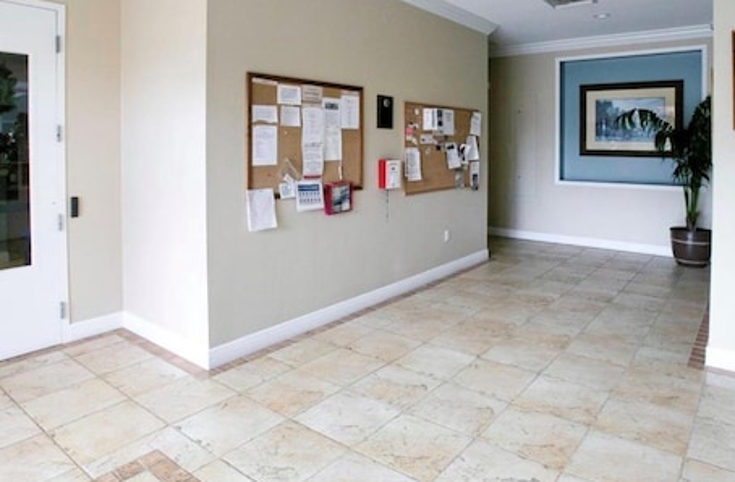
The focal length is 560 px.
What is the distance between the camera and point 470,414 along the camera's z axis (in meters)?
2.85

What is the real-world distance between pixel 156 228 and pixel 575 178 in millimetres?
5458

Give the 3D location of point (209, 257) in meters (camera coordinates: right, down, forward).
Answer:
(-0.94, 0.10, 3.45)

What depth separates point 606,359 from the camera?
3498 millimetres

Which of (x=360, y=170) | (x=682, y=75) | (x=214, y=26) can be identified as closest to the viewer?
(x=214, y=26)

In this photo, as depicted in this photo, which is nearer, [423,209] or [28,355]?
[28,355]

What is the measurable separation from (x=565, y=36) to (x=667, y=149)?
184 centimetres

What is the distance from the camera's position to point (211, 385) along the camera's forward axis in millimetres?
3275

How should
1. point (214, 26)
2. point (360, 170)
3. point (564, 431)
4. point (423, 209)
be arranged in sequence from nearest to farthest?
point (564, 431)
point (214, 26)
point (360, 170)
point (423, 209)

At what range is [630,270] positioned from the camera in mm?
5883

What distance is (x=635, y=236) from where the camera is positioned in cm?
687

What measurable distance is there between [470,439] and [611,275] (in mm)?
3715

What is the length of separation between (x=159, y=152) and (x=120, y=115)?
59 centimetres

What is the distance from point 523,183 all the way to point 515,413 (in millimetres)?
5320

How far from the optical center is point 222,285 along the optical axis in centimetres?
354

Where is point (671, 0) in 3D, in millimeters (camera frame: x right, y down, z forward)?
(2818, -2233, 4967)

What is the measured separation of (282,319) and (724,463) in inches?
106

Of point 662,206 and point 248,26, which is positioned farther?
point 662,206

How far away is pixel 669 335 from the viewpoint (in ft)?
12.9

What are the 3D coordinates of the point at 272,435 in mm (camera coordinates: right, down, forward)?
(-441, 916, 2707)

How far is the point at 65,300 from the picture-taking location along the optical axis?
393cm

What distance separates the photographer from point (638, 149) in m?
6.72
